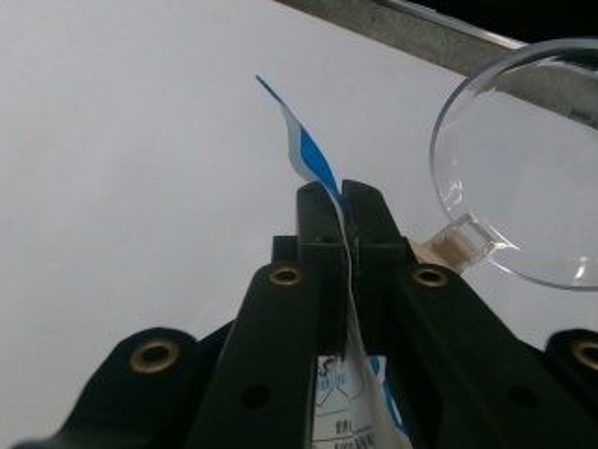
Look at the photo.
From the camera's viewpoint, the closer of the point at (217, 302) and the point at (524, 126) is the point at (217, 302).
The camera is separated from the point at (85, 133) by 0.271 m.
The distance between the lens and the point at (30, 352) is 0.213 m.
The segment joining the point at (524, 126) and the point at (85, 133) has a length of 0.337 m.
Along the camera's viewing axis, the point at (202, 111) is 0.292 m out.
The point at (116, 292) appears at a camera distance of 0.231 m.
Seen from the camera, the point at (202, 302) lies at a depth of 0.236 m.
